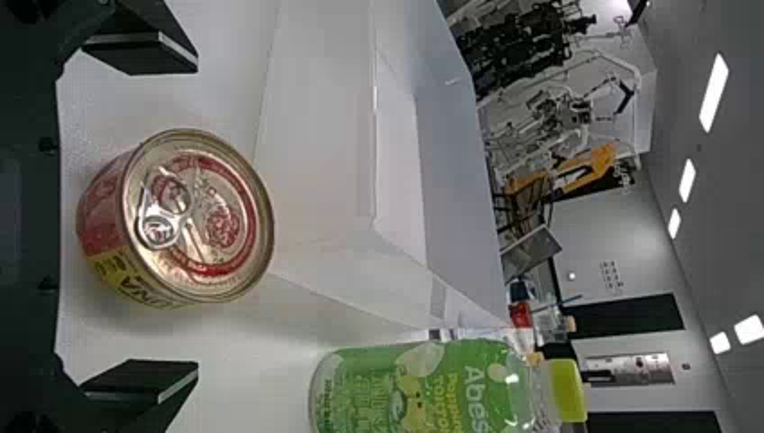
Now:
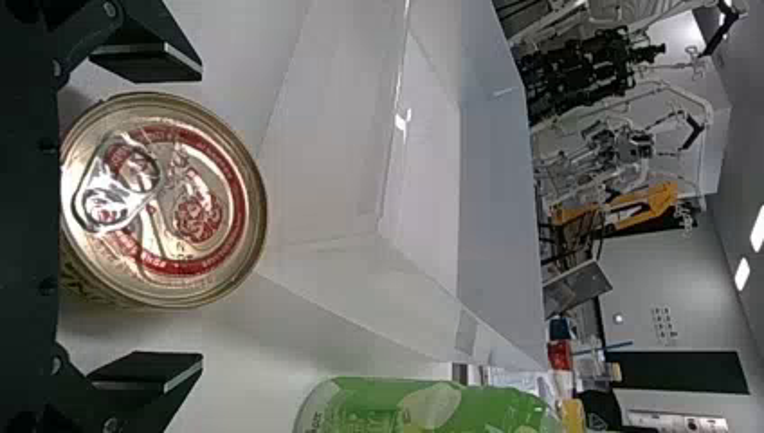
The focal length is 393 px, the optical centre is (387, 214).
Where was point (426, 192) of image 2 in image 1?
[392, 180]
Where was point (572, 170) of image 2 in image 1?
[520, 140]
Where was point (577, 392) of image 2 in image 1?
[538, 346]
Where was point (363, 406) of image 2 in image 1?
[365, 368]
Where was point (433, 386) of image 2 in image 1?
[420, 345]
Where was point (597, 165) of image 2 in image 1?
[542, 133]
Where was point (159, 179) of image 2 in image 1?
[190, 201]
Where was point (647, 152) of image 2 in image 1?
[587, 118]
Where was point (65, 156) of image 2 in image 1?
[123, 193]
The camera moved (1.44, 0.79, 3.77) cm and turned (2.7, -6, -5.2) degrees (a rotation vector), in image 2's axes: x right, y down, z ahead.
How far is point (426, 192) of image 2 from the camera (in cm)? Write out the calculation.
In image 1: (392, 180)
Lens distortion: small
Corrected for the turn = (392, 180) rotated by (-2.7, 6, 5.2) degrees = (435, 201)
Shift in x = 435 − 426 = 9 px, too small to triangulate
Estimated depth ≈ 38.8 cm
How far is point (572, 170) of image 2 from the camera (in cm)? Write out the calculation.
In image 1: (520, 140)
Lens distortion: small
Corrected for the turn = (520, 140) rotated by (-2.7, 6, 5.2) degrees = (572, 171)
Shift in y = 171 − 170 = 1 px, too small to triangulate
Estimated depth ≈ 410.1 cm
